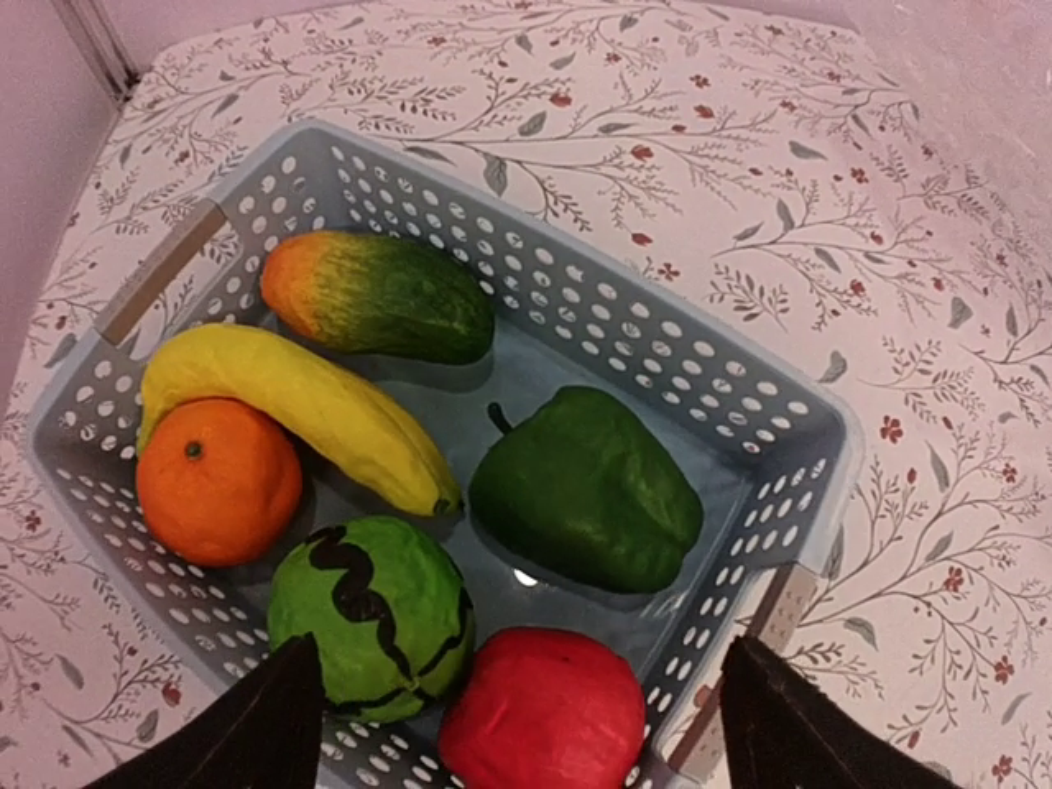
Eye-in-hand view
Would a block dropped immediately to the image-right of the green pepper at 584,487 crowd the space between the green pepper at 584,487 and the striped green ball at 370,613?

No

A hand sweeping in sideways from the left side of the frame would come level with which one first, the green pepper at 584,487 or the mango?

The mango

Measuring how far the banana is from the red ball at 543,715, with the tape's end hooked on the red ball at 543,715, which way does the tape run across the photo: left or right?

Left

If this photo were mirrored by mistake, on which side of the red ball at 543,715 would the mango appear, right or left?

Right

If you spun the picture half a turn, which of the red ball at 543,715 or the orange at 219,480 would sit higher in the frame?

The red ball

